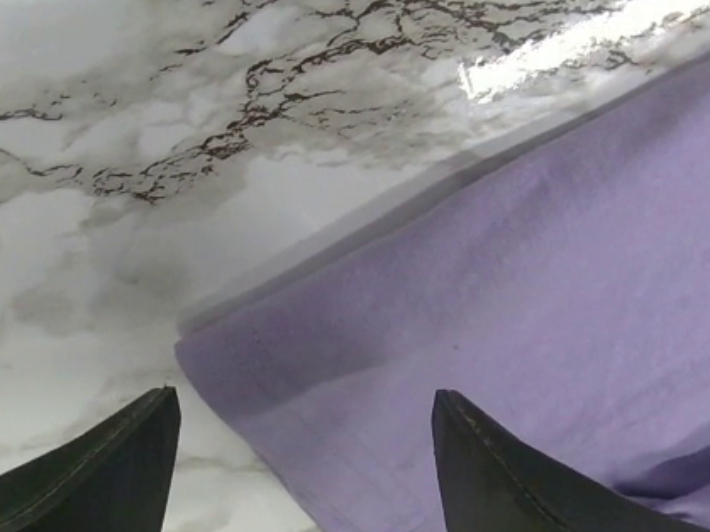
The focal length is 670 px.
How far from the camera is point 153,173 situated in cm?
14.9

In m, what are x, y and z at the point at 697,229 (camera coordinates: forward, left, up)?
(0.182, -0.092, 0.010)

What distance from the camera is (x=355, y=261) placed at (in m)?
0.17

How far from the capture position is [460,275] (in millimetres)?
172

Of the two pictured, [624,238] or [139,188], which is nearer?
[139,188]

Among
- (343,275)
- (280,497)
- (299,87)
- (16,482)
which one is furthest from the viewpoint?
(280,497)

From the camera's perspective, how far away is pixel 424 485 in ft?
0.68

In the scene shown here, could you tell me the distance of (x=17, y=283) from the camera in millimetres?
154

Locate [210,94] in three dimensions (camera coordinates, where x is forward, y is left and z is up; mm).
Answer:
(144, 31, 37)

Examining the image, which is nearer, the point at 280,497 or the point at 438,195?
the point at 438,195

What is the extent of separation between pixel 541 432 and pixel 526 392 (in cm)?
1.8

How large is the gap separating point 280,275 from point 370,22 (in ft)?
0.20

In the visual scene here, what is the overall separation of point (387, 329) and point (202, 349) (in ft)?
0.16

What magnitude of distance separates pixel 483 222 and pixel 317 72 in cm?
5.5

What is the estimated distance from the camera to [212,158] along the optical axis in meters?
0.15

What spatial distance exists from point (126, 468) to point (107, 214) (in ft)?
0.21

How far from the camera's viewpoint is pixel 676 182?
0.567 feet

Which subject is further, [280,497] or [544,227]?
[280,497]

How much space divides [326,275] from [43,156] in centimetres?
7.0

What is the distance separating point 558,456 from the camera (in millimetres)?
210

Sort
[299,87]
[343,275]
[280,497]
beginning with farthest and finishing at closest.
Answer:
[280,497], [343,275], [299,87]

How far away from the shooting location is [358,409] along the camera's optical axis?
18.8 centimetres

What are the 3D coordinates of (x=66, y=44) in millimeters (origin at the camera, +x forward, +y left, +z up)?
(134, 58, 44)
